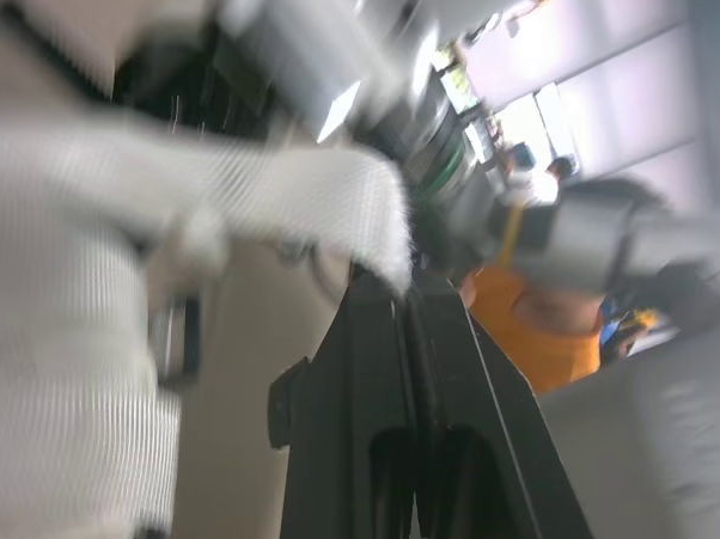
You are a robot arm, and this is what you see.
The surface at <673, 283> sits 294 mm from the camera.
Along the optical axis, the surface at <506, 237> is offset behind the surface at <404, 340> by 256 mm.
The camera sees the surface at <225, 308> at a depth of 224 mm.
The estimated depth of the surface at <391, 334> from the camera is 69 mm.
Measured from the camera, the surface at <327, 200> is 86 mm away.
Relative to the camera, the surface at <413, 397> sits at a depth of 64 mm.
